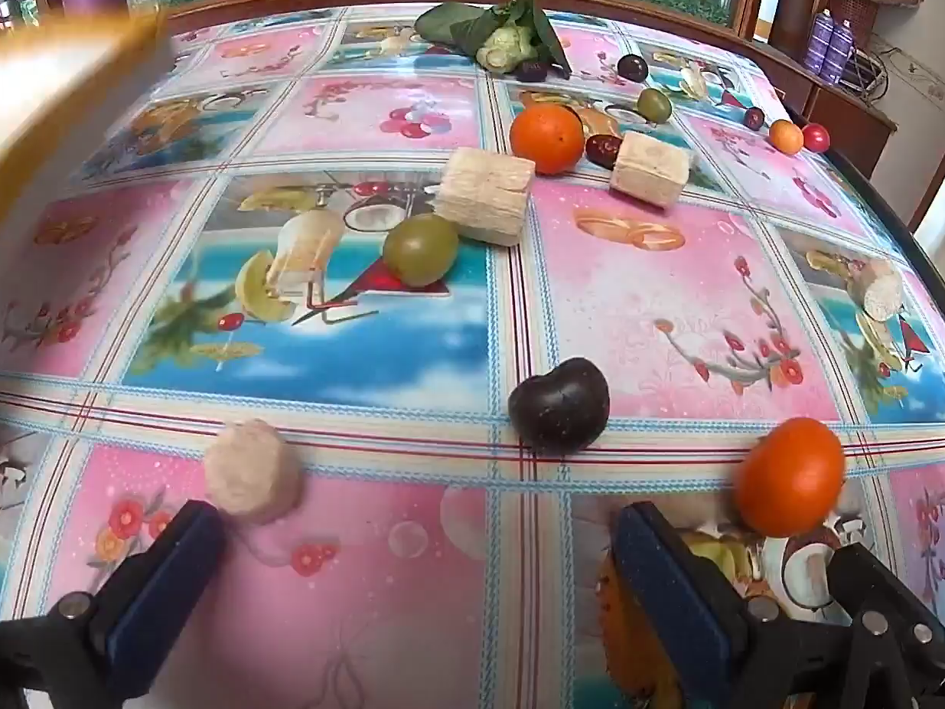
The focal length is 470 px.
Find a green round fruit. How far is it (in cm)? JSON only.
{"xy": [420, 249], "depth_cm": 14.9}
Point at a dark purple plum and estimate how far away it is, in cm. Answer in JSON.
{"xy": [558, 405], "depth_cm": 11.5}
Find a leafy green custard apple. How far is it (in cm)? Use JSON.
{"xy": [505, 37], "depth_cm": 27.9}
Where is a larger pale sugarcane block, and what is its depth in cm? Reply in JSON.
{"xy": [487, 195], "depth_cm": 14.8}
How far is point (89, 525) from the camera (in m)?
0.108
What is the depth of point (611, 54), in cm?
34.4
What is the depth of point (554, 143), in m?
0.189
